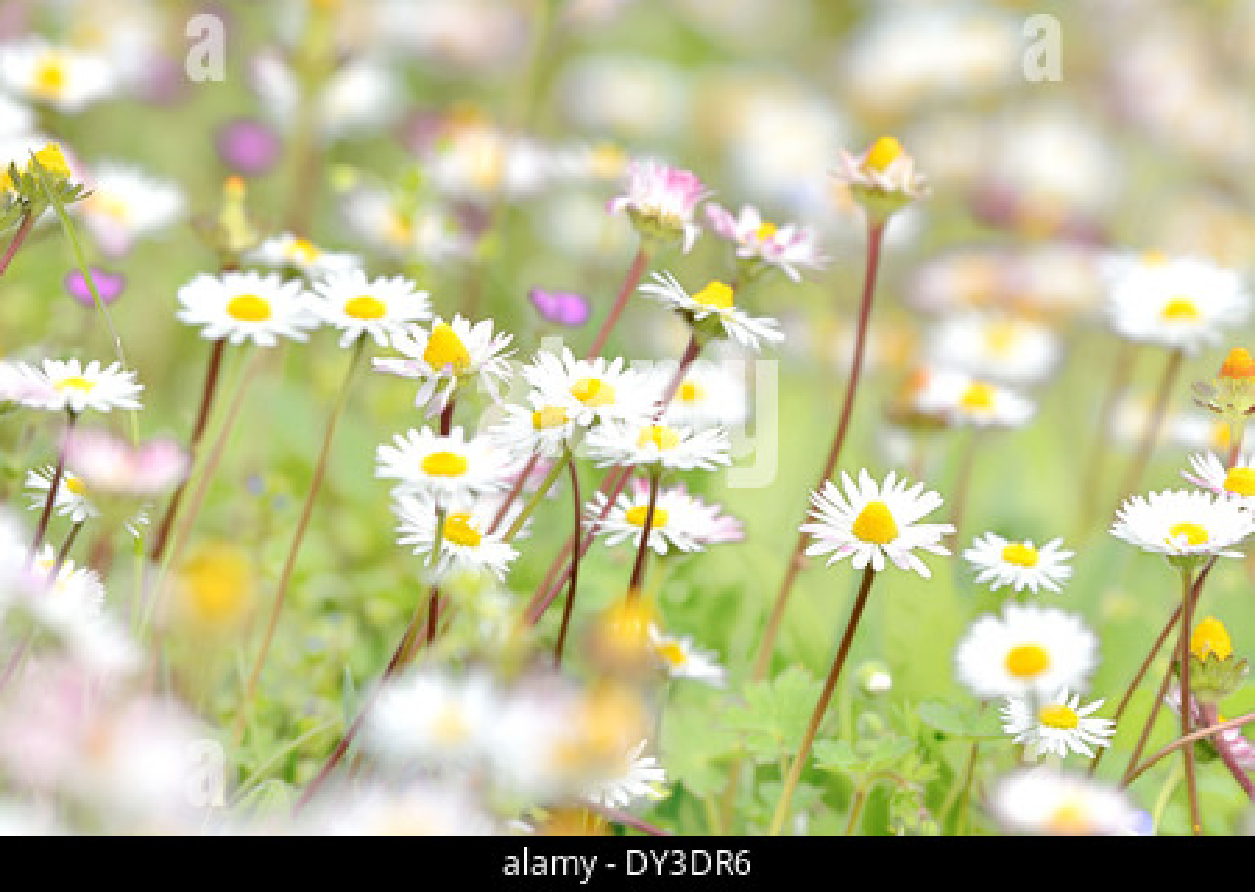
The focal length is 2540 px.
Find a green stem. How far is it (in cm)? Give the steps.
Position in the image: (832, 452)
Edge pixels: (765, 675), (882, 224)
Apparent size = sqrt((882 - 765)^2 + (675 - 224)^2) = 466 px
Physical size: about 7.9 cm
Distance = focal length * physical size / apparent size = 2540 * 7.9 / 466 = 43.1 cm
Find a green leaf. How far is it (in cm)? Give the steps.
Position in the image: (776, 714)
Edge pixels: (746, 748), (807, 673)
Apparent size = sqrt((807 - 746)^2 + (748 - 673)^2) = 97 px
Physical size: about 1.5 cm
Distance = focal length * physical size / apparent size = 2540 * 1.5 / 97 = 39.3 cm
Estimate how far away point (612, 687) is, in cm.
28.9
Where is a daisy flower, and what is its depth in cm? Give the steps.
Position in the image: (667, 519)
Edge pixels: (587, 511), (740, 528)
Apparent size = sqrt((740 - 587)^2 + (528 - 511)^2) = 154 px
Physical size: about 2.3 cm
Distance = focal length * physical size / apparent size = 2540 * 2.3 / 154 = 37.9 cm
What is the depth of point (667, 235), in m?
0.388
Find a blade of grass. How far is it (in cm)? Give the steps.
Position in the image: (87, 277)
Edge pixels: (32, 154), (138, 444)
Apparent size = sqrt((138 - 32)^2 + (444 - 154)^2) = 309 px
Physical size: about 4.3 cm
Distance = focal length * physical size / apparent size = 2540 * 4.3 / 309 = 35.3 cm
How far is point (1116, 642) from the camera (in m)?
0.471
